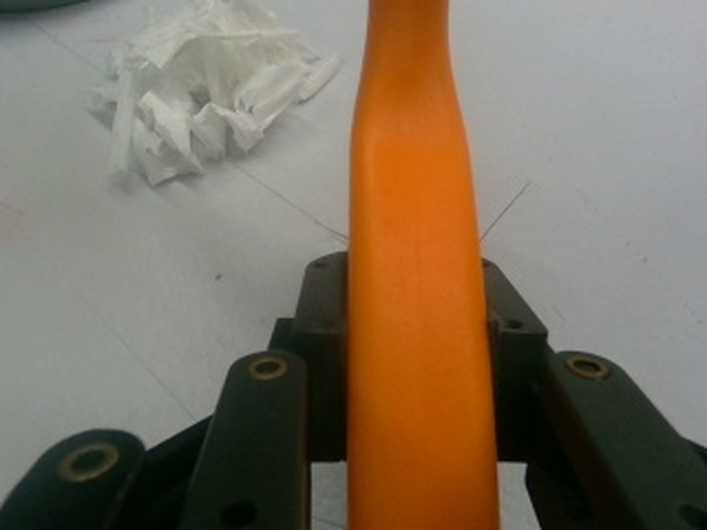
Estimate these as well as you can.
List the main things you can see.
Black gripper, orange handle-like object, crumpled white material, white surface
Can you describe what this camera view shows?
A black gripper is holding a smooth orange object that looks like a handle, above a white surface with some thin dark lines on it. A crumpled heap of white, papery material lies on the surface behind it, to the left. The edge of something dark shows in the top left corner.
What is the depth separation between the spot at (436, 294) and the spot at (250, 199), the farther of the two (centimeters)? Answer in a sentence.
Measured from the camera, the spot at (250, 199) sits behind the spot at (436, 294) by 14.6 centimetres.
If I'm looking through this camera, how far away is the orange brush handle at (418, 274) (centimeters)? Answer in a sentence.
In camera coordinates, the orange brush handle at (418, 274) has a depth of 8.1 centimetres.
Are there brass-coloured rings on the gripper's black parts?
Yes, there are brass-coloured rings on the black parts on both sides.
Let me know the depth of the spot at (606, 25). Use centimeters. Answer in a sentence.
Judging by eye, the spot at (606, 25) is 27.6 centimetres from the camera.
